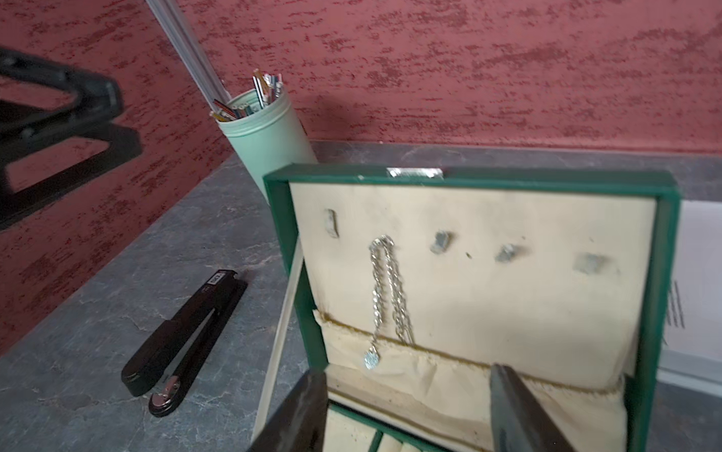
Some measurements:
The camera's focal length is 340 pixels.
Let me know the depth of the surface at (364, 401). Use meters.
approximately 0.273 m
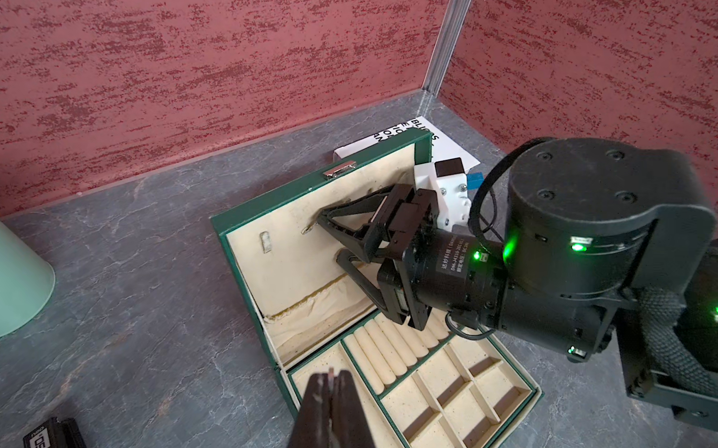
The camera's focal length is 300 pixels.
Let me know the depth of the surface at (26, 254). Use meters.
approximately 0.332 m
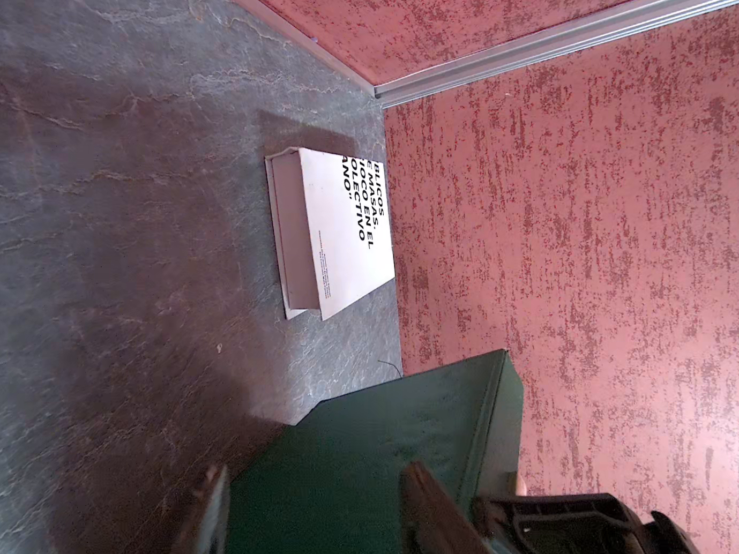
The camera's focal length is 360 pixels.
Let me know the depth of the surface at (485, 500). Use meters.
approximately 0.149 m
